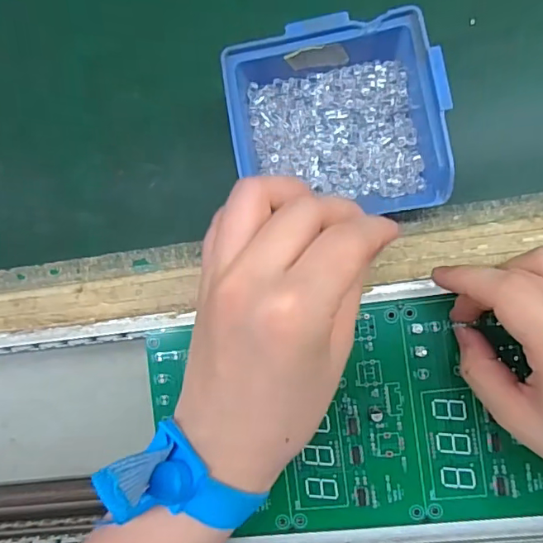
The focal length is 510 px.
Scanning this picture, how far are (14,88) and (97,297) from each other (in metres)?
0.14

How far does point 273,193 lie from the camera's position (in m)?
0.21

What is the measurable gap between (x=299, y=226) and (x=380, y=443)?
0.16 metres

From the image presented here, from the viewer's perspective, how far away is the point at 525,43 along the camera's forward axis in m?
0.29

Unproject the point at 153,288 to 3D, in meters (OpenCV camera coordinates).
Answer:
(-0.070, 0.011, 0.305)

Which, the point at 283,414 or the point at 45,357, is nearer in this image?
the point at 283,414

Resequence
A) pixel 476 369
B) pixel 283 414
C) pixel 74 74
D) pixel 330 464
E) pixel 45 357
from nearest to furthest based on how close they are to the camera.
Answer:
pixel 283 414
pixel 476 369
pixel 330 464
pixel 74 74
pixel 45 357

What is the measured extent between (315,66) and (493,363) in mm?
185

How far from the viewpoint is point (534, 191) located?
281mm

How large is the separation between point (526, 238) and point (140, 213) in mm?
221

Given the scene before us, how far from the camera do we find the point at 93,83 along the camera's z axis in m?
0.32

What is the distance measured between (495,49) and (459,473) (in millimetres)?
240

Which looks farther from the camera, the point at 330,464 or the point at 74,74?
the point at 74,74

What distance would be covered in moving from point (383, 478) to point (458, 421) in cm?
5.4

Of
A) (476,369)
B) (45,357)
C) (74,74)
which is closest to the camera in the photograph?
(476,369)

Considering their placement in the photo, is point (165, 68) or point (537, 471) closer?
point (537, 471)

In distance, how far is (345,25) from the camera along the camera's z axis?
0.843ft

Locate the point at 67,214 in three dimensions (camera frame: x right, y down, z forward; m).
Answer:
(-0.124, -0.034, 0.315)

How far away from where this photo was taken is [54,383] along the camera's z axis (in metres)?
0.44

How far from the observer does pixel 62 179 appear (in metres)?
0.32

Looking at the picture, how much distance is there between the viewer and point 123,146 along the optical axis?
0.32 meters

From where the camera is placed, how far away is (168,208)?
31.3 cm

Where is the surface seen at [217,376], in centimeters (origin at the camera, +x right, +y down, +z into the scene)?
(-2.0, 4.0, 19.5)
